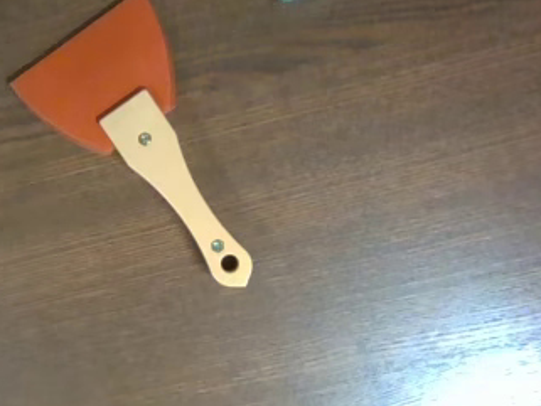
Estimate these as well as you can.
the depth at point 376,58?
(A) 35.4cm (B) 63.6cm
A
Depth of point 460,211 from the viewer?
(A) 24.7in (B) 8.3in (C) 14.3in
C
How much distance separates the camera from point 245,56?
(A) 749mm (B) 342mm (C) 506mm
B
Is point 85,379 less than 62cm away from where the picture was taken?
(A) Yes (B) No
A
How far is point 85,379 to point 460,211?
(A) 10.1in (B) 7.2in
A
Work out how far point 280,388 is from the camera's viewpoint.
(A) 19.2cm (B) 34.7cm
B
